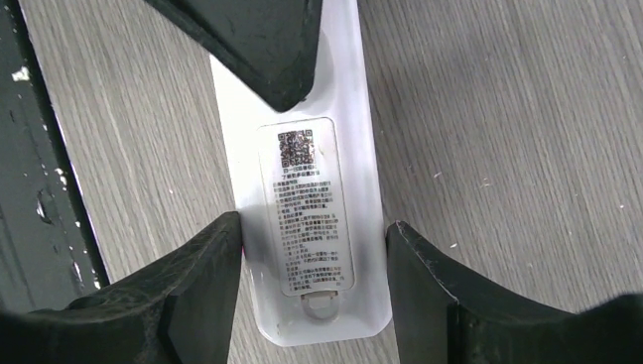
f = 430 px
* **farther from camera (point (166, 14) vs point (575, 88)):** point (575, 88)
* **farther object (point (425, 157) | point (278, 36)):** point (425, 157)
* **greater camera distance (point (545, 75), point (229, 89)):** point (545, 75)
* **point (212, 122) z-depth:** 8.3 inches
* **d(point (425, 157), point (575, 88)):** 2.9 inches
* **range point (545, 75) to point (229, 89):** 5.7 inches
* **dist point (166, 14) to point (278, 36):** 1.1 inches
